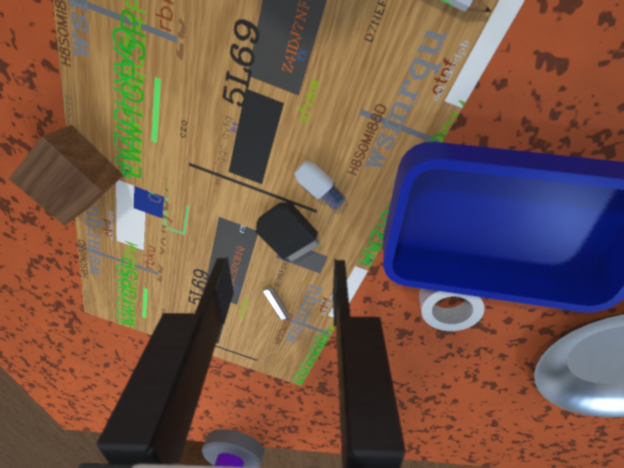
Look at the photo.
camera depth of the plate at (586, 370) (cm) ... 32
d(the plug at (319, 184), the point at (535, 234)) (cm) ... 16
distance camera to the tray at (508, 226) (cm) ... 25
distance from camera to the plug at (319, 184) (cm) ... 24
